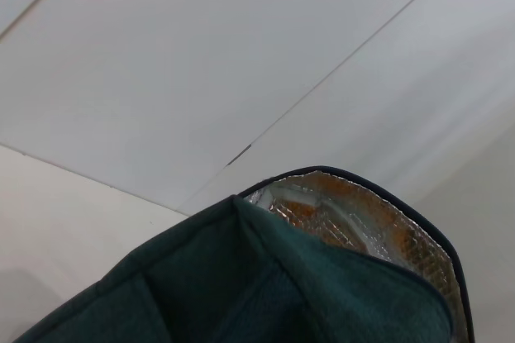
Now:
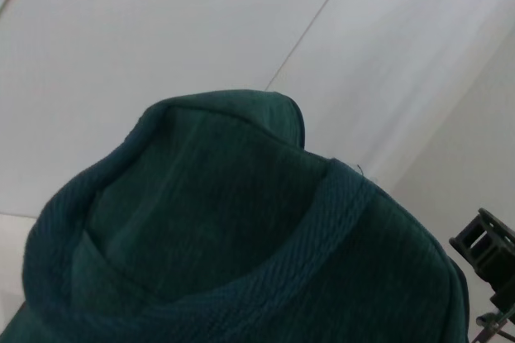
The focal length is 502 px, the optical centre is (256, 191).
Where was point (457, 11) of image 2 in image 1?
[510, 58]
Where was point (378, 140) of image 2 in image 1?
[399, 165]
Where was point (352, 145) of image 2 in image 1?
[373, 165]
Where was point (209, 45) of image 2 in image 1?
[264, 37]
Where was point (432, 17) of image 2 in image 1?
[485, 59]
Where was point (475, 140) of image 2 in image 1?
[493, 187]
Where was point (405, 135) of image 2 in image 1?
[426, 167]
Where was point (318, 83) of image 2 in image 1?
[358, 99]
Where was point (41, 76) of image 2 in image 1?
[94, 31]
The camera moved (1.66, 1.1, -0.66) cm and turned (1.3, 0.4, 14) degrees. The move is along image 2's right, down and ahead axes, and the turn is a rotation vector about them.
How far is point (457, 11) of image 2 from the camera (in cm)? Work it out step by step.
Match in image 1: (510, 58)
Lens distortion: small
With the camera's turn undone = (510, 58) rotated by (-1.3, -0.4, -14) degrees = (466, 14)
Disparity in x = 466 - 457 = 9 px, too small to triangulate
Depth ≈ 105.0 cm
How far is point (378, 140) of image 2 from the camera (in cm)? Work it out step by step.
Match in image 1: (399, 165)
Lens distortion: small
With the camera's turn undone = (399, 165) rotated by (-1.3, -0.4, -14) degrees = (386, 143)
Disparity in x = 386 - 378 = 8 px, too small to triangulate
Depth ≈ 116.6 cm
